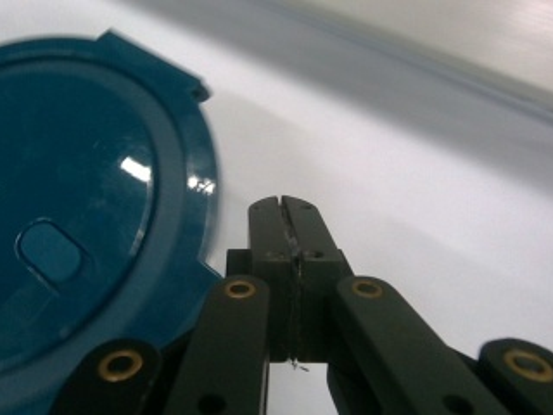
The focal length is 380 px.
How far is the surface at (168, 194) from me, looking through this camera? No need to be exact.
12cm.
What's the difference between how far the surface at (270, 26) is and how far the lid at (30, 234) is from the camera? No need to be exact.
15cm.
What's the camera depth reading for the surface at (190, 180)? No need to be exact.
12cm.
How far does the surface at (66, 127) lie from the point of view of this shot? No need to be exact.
13cm.
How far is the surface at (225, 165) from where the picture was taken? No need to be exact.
20cm.
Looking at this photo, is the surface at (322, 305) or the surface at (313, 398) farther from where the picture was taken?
The surface at (313, 398).
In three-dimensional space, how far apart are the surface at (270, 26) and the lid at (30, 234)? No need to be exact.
20cm.
